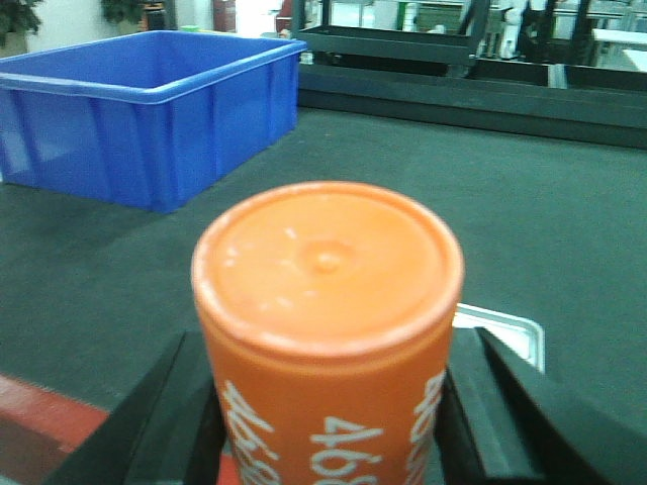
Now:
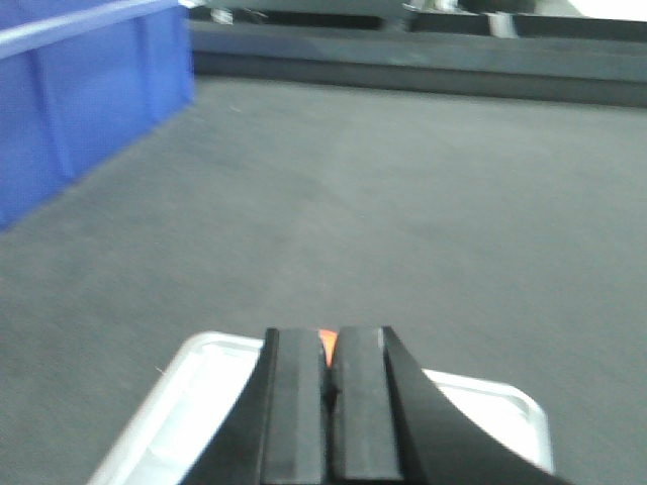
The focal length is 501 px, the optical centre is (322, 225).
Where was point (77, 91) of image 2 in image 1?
[230, 115]
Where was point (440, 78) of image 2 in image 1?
[494, 119]
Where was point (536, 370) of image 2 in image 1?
[545, 314]
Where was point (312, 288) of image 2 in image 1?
hidden
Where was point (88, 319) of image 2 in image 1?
hidden
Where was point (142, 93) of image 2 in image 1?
[264, 119]
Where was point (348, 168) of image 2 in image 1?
[417, 183]
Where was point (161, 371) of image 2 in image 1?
hidden
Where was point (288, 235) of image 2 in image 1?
hidden
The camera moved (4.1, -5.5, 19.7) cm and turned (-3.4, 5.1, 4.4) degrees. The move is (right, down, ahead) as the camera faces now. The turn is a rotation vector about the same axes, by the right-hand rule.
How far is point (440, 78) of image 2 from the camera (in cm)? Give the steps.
Same point in image 1: (494, 119)
Lens distortion: small
Without the rotation = (494, 119) rotated by (3.4, -5.1, -4.4) degrees = (438, 80)
Shift in x = 438 − 440 = -2 px, too small to triangulate
Depth ≈ 84.4 cm
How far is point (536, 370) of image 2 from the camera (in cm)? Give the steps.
Same point in image 1: (545, 314)
Lens distortion: small
Without the rotation = (545, 314) rotated by (3.4, -5.1, -4.4) degrees = (497, 266)
Shift in y = 266 − 370 = -104 px
Pixels from centre = 266 − 225 = 41 px
Depth = (focal length × move down − pixels from centre × move ahead) / shift = (501 × (-5.5) − 41 × 19.7) / (-104) = (-2755.5 − 807.7) / (-104) = -3563.2 / (-104) = 34.3 cm
